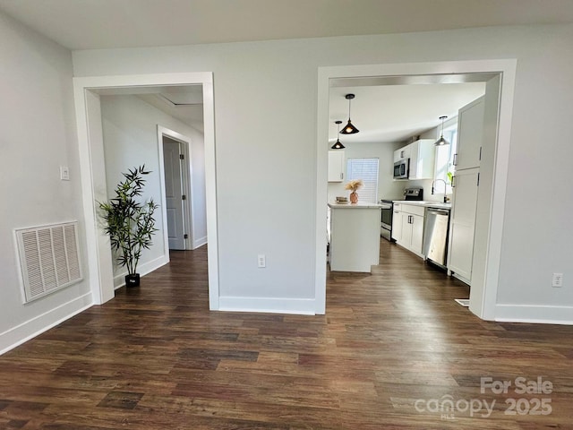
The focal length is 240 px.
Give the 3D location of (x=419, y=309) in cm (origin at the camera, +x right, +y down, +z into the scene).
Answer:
(130, 92, 236)

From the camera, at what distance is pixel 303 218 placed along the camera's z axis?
86.7 inches

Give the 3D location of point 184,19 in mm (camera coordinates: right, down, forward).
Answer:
(-757, -1458, 1804)

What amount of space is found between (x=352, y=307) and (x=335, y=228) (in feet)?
4.04

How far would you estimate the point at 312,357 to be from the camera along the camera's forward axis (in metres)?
1.67

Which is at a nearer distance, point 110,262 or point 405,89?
point 110,262

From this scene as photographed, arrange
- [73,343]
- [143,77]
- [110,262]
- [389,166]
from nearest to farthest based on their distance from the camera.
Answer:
1. [73,343]
2. [143,77]
3. [110,262]
4. [389,166]

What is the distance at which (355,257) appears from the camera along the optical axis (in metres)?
3.44

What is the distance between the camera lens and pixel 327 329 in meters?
2.02

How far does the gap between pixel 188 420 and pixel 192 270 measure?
2.54m

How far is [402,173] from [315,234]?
437 centimetres

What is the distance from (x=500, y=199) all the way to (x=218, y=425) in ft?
8.42

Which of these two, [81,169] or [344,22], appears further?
[81,169]

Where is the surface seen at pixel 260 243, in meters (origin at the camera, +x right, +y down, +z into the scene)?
(-0.24, 0.27, 2.28)

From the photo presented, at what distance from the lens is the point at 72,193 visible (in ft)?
7.42

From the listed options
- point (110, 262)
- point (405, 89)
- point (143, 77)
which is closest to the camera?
point (143, 77)

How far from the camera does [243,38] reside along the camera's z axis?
204 centimetres

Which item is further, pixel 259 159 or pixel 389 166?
pixel 389 166

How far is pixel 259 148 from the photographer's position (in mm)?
2174

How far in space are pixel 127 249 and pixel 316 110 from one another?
2681 mm

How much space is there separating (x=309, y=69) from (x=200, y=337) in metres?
2.36

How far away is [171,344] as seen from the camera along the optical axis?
5.95ft

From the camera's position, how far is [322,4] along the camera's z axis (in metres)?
1.64
